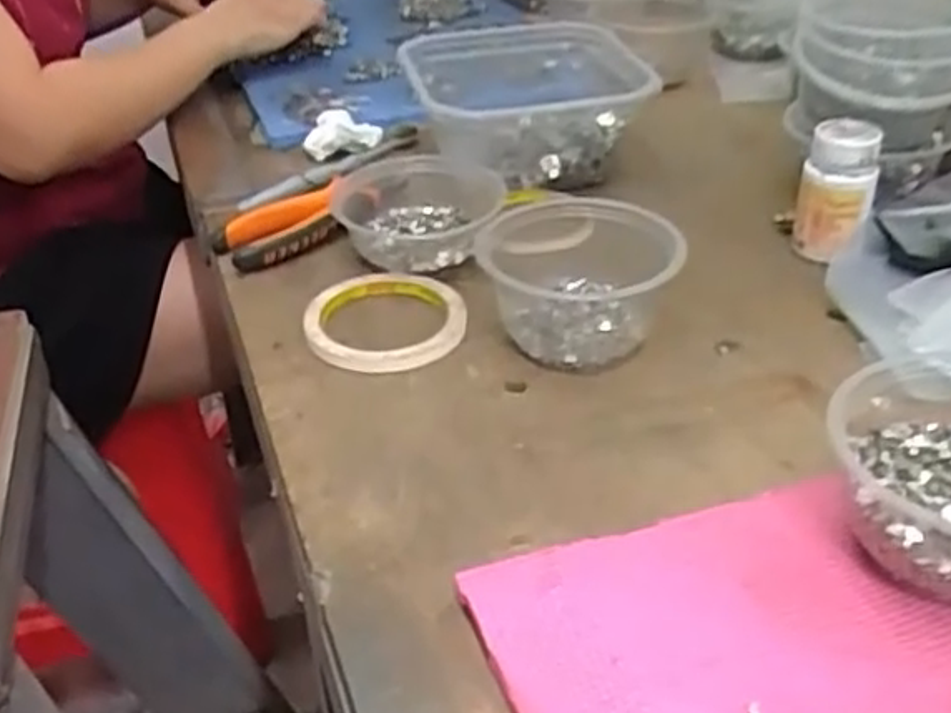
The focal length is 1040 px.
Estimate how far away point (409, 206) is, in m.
0.68
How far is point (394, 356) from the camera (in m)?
0.63
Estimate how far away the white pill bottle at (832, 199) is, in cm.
66.5
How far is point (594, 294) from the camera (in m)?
0.59
